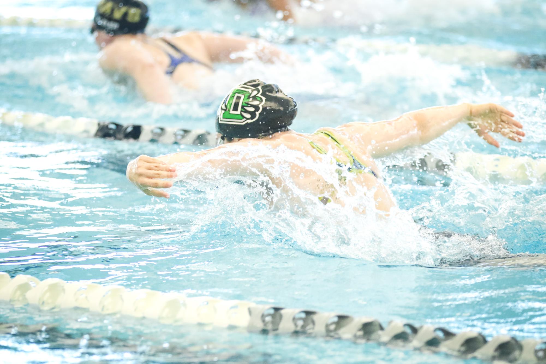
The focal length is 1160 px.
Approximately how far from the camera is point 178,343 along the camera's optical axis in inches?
159

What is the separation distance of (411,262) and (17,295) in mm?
1662

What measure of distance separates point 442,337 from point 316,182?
46.1 inches

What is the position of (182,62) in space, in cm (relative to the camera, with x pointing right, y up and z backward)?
(-75, 99, -959)

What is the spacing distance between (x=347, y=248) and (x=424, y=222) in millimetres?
775

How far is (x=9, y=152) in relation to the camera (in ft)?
26.2

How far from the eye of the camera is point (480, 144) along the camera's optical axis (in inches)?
329

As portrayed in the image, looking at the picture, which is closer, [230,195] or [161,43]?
[230,195]

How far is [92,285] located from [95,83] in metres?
6.62

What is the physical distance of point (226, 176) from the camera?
4.80m

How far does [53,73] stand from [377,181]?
700cm

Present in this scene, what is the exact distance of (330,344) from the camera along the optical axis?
12.9 feet

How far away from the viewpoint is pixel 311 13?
17250 millimetres

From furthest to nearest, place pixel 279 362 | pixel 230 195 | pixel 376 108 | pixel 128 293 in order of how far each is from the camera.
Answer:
pixel 376 108 → pixel 230 195 → pixel 128 293 → pixel 279 362

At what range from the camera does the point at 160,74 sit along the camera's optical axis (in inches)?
361

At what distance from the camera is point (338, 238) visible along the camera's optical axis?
5172 mm

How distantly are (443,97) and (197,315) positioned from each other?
624 cm

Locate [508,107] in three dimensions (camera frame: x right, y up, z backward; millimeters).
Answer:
(1750, 557, -8609)

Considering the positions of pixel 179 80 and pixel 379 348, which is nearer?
pixel 379 348

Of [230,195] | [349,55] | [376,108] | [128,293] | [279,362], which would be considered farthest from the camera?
[349,55]

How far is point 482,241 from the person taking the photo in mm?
5203

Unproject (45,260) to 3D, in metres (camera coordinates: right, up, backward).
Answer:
(-1.02, -0.35, -5.17)

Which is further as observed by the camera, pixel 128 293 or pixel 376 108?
pixel 376 108
